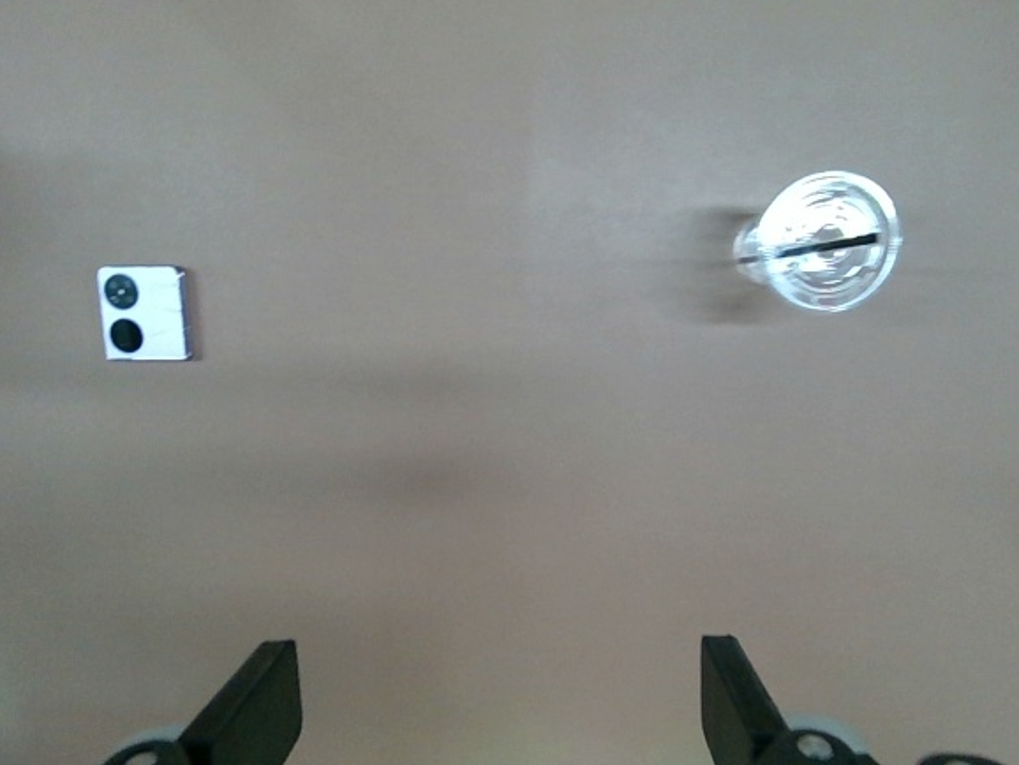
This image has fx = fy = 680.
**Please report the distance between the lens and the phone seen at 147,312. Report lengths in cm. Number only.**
61.5

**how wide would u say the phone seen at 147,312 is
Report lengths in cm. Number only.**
7.9

